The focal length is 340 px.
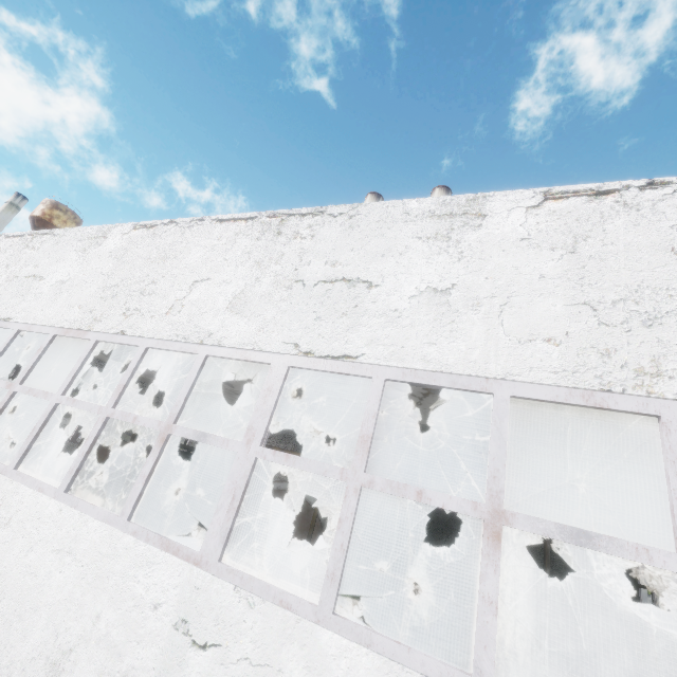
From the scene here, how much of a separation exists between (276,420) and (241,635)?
709 inches

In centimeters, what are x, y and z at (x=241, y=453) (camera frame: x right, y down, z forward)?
(-115, 136, 401)

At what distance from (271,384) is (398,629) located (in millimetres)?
13625

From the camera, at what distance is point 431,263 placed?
445cm

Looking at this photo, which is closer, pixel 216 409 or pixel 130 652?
pixel 130 652

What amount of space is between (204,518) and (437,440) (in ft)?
35.5

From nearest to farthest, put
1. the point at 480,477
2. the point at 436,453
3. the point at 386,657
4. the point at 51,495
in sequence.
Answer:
the point at 386,657
the point at 51,495
the point at 436,453
the point at 480,477

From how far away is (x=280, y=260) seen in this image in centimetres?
545

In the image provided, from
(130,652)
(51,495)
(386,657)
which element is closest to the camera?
(386,657)

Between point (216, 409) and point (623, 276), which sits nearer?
point (623, 276)

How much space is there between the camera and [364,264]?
15.8ft

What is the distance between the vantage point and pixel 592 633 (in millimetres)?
10133

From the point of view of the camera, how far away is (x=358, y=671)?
2.69 metres

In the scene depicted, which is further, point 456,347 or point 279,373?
point 279,373

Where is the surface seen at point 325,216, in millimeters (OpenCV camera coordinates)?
(-220, -2037, 5645)

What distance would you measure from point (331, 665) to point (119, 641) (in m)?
2.25

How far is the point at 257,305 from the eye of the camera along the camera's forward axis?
511 cm

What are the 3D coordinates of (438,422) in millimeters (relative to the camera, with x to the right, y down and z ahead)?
(3495, 2940, 11836)

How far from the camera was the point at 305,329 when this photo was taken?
4586 millimetres

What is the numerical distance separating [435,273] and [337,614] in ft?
12.3

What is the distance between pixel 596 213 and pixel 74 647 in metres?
7.47

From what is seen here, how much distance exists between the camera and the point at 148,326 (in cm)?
570

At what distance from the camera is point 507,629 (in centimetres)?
829
